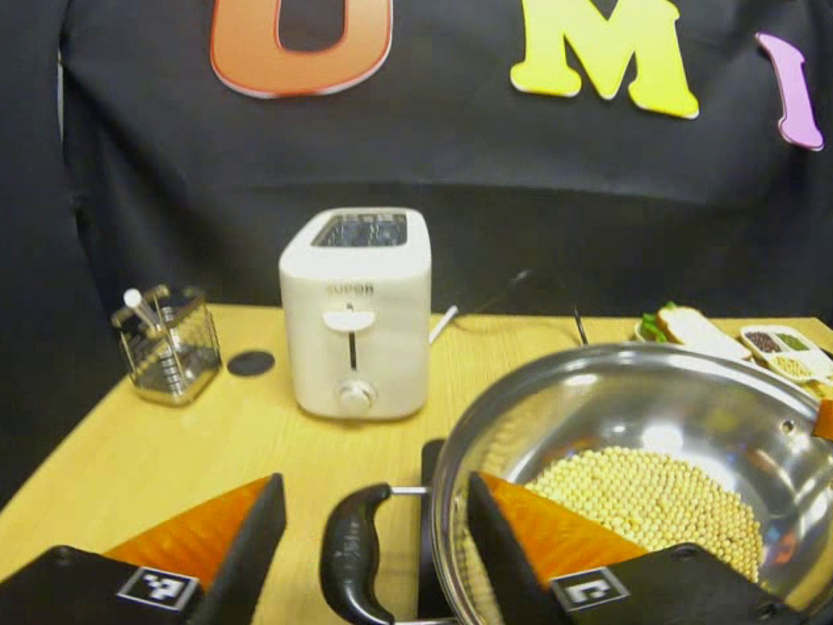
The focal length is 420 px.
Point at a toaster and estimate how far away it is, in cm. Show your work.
Pixel: (358, 255)
Edges: (284, 313), (430, 313)
Span in the image = 430 - 284 = 146 px
Actual span ~ 11.0 cm
Depth = focal length * actual span / span in the image = 420 * 11.0 / 146 = 31.6 cm
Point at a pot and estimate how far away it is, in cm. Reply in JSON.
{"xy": [668, 399], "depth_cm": 23.1}
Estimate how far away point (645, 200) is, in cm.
54.9
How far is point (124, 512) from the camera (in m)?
0.224
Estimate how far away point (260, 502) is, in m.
0.120
